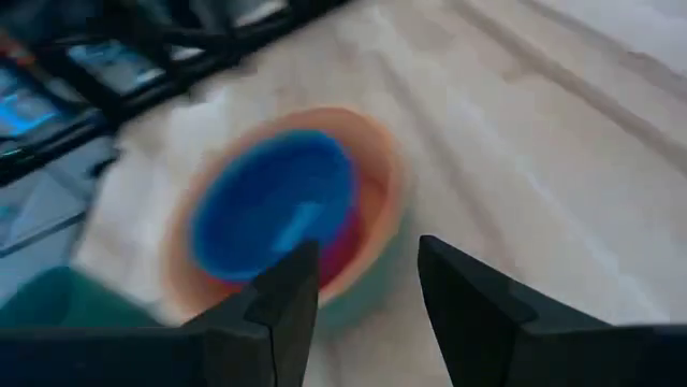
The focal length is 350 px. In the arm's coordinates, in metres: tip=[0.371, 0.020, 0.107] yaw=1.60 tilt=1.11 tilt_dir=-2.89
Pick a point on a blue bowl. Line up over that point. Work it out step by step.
Blue bowl: at (277, 200)
Going straight down, the gripper lands at: (449, 354)
Offset right in the picture ≈ -0.106 m
Offset up in the picture ≈ 0.118 m
Picture right, in the arm's axes = (cos(yaw), sin(yaw)) = (cos(1.60), sin(1.60)) = (-0.029, 1.000)
Picture up, in the arm's axes = (-sin(yaw), cos(yaw)) = (-1.000, -0.029)
Move = offset right × picture right + offset up × picture up = -0.106 × (-0.029, 1.000) + 0.118 × (-1.000, -0.029) = (-0.115, -0.109) m
New position = tip + move = (0.371, 0.020) + (-0.115, -0.109) = (0.256, -0.089) m
Length of the move = √((-0.115)² + (-0.109)²) = 0.158 m
Lined up before the move (within 0.02 m)? 0.158 ≥ 0.02, so no
